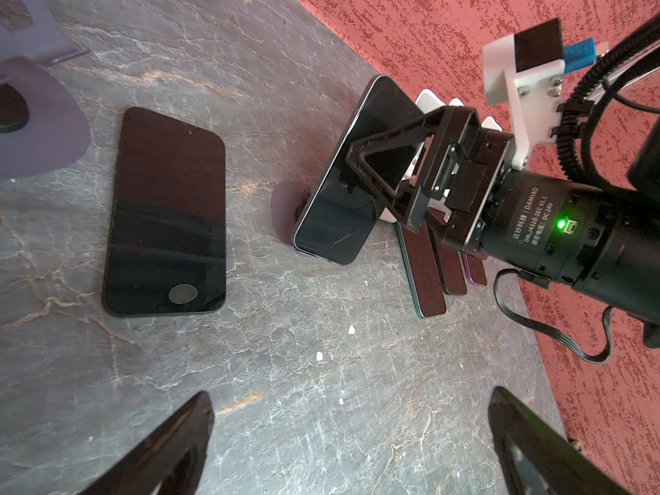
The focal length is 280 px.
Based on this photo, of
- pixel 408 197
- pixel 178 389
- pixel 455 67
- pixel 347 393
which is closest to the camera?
pixel 408 197

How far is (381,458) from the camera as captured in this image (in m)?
0.264

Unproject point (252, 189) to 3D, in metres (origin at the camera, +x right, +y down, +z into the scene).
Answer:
(-0.073, -0.051, 0.273)

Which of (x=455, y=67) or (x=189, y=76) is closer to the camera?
(x=189, y=76)

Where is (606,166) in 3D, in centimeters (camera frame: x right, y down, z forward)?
(67.1, -18.4, 62.2)

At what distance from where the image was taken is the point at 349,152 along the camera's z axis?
20.3 centimetres

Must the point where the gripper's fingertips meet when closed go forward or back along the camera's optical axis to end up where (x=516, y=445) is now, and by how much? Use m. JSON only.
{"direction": "back", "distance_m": 0.017}

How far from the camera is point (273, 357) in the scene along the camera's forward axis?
9.17 inches

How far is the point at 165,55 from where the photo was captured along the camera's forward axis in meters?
0.263

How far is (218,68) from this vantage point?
296mm

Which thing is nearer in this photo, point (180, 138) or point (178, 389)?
point (178, 389)

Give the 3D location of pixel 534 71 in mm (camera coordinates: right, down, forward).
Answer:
(128, -103, 164)

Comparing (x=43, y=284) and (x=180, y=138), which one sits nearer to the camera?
(x=43, y=284)

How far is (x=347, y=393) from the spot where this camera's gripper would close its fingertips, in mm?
189

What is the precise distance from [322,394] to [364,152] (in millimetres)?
194

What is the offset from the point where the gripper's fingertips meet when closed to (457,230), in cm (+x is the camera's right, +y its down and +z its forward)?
(6.6, -5.9, 6.0)

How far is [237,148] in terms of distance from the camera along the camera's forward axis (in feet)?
0.914

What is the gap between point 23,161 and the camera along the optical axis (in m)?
0.180

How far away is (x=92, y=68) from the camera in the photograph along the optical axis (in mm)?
221

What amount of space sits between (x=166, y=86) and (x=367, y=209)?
202 mm

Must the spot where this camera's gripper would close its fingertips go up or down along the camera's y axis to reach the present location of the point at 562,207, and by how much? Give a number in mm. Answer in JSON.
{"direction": "up", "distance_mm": 71}

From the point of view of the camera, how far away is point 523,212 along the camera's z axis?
153 mm

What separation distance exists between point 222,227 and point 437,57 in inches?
22.60

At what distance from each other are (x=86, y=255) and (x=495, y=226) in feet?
0.825

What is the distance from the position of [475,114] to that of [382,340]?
0.788 feet

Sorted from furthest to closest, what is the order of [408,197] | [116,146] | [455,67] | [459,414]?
[455,67]
[459,414]
[116,146]
[408,197]

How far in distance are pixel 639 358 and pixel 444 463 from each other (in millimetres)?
566
